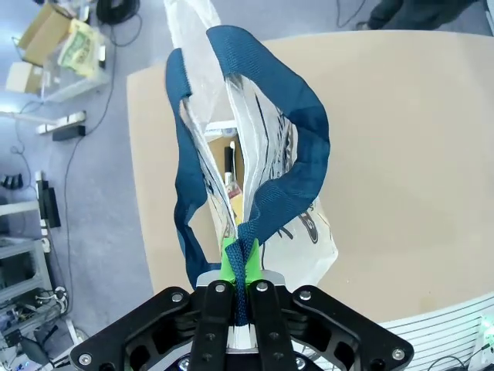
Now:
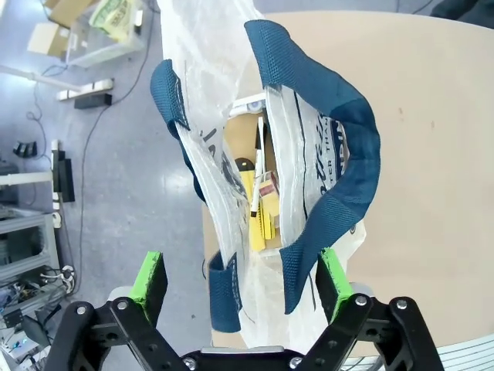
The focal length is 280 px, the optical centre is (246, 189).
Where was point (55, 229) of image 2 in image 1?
[45, 254]
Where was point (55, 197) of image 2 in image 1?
[43, 224]
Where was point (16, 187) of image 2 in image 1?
[6, 217]
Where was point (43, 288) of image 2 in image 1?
[39, 310]
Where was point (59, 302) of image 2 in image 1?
[55, 322]
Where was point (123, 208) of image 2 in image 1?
[104, 228]
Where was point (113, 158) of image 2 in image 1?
[91, 184]
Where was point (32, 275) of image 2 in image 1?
[27, 298]
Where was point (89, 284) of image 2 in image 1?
[81, 303]
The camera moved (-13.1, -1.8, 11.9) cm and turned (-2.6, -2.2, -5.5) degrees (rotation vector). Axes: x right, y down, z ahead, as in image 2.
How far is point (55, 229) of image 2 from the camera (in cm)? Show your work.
Match in image 1: (45, 254)
Lens distortion: too large to triangulate
Depth by eye ≈ 156.0 cm
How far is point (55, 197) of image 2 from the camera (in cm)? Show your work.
Match in image 1: (43, 224)
Lens distortion: too large to triangulate
Depth by eye ≈ 147.9 cm
